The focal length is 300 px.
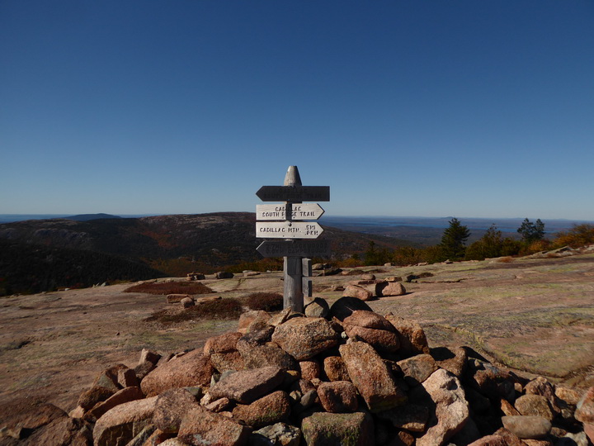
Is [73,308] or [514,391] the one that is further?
[73,308]

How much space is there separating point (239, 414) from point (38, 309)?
15.6 m

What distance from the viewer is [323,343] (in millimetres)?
4785

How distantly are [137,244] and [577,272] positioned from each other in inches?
3332

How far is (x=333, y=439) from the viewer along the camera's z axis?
3.62m

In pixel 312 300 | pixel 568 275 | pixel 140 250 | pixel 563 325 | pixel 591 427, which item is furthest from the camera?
pixel 140 250

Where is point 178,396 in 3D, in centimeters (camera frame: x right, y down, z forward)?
(-166, 243, 415)

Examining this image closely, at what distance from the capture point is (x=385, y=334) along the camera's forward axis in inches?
196

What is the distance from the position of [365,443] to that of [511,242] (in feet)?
118

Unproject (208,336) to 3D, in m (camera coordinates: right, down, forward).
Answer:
(-2.79, 3.57, 9.28)

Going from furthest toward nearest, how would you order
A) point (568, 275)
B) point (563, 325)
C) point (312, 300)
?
point (568, 275)
point (563, 325)
point (312, 300)

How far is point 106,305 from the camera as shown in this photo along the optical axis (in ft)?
46.9

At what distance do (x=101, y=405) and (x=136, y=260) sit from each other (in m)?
56.0

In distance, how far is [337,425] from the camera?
146 inches

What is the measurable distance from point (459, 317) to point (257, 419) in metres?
7.75

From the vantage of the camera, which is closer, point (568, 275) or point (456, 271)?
point (568, 275)

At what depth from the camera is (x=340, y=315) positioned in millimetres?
5910

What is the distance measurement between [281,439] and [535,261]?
22.0 m

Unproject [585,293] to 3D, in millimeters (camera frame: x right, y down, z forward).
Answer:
(10168, 2487, 10414)

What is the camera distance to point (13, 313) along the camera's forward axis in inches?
533

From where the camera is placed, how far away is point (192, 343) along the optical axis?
337 inches

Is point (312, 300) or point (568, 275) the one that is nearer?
point (312, 300)

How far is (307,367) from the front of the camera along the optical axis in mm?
4605
